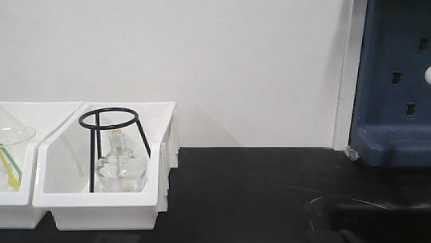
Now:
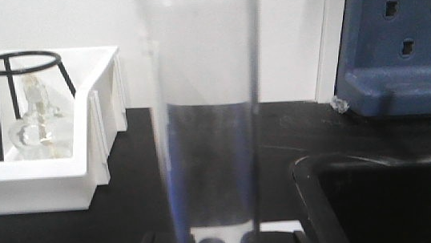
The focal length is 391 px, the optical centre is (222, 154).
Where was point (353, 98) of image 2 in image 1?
[362, 150]
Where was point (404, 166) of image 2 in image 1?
[398, 210]
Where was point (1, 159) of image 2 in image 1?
[92, 191]
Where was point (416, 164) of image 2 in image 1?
[409, 209]
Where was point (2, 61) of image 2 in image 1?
[94, 115]
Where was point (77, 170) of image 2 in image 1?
[149, 201]
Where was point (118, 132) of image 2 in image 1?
[171, 168]
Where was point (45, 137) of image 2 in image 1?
[121, 173]
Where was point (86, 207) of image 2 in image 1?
[152, 228]
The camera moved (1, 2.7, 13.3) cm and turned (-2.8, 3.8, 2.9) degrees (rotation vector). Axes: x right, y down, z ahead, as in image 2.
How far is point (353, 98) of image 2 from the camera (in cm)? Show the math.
Same point in image 1: (362, 150)
Lens distortion: small
Without the rotation = (362, 150) rotated by (2.8, -3.8, -2.9) degrees = (333, 125)
Disparity in y = 125 - 98 = 27 px
Pixels from centre = 125 - 154 = -29 px
Depth = (focal length * move down - pixels from centre * move ahead) / disparity = (391 * 2.7 - (-29) * 13.3) / 27 = (1055.7 - (-385.7)) / 27 = 1441.4 / 27 = 53.4 cm
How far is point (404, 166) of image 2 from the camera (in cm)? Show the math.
Same point in image 1: (398, 210)
Lens distortion: small
Without the rotation = (398, 210) rotated by (2.8, -3.8, -2.9) degrees = (369, 181)
Disparity in x = 369 - 404 = -35 px
Pixels from centre = 369 - 222 = 147 px
Depth = (focal length * move right - pixels from centre * move ahead) / disparity = (391 * 1 - 147 * 13.3) / (-35) = (391 - 1955.1) / (-35) = -1564.1 / (-35) = 44.7 cm
